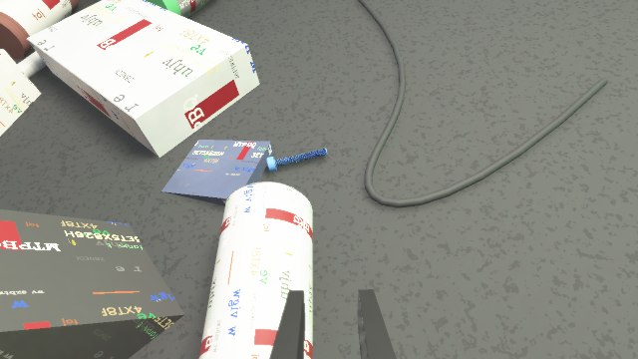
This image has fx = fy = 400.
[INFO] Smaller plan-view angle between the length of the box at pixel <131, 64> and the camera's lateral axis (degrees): 42 deg
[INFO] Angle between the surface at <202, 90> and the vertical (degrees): 0 deg
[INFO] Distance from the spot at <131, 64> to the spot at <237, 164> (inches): 5.7 inches
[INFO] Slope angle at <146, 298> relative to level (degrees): 55 deg
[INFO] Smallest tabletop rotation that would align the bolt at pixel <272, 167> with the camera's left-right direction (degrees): 10 deg
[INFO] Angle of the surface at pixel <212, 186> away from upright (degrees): 80 deg
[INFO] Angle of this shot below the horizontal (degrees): 49 deg
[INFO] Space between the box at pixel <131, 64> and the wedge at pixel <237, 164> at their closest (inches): 0.4 inches
